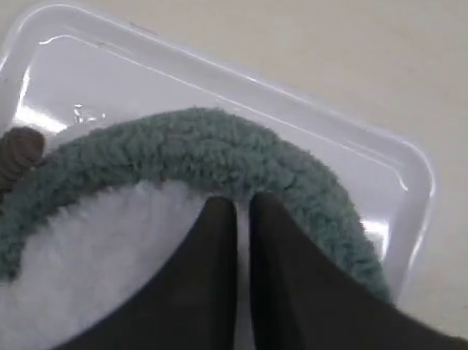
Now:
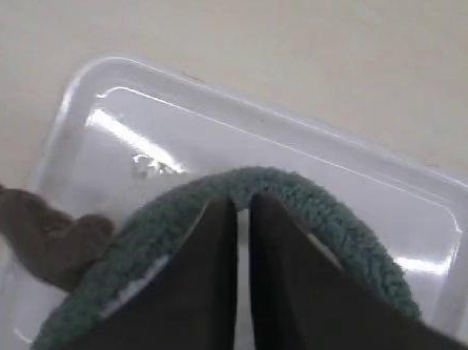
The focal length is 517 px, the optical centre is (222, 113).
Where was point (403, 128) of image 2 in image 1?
[345, 92]
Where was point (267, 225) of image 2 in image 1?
on the gripper
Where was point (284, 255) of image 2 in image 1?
on the gripper
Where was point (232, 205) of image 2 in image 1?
on the gripper
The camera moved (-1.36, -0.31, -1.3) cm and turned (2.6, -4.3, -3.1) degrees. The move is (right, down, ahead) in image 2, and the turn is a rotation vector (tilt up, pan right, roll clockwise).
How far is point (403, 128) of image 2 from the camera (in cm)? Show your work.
Same point in image 1: (345, 92)
Lens distortion: small
With the camera's turn undone = (345, 92) rotated by (-2.6, 4.3, 3.1) degrees = (387, 123)
Disparity in x = 387 − 403 = -16 px
Pixels from centre = 387 − 222 = 165 px
Depth = (focal length × move right − pixels from centre × move ahead) ÷ disparity = (517 × (-1.36) − 165 × (-1.3)) ÷ (-16) = (-703.12 − (-214.5)) ÷ (-16) = -488.62 ÷ (-16) = 30.5 cm
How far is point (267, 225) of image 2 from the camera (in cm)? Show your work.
Same point in image 1: it moves with the camera, so can't triangulate
Depth ≈ 9.9 cm
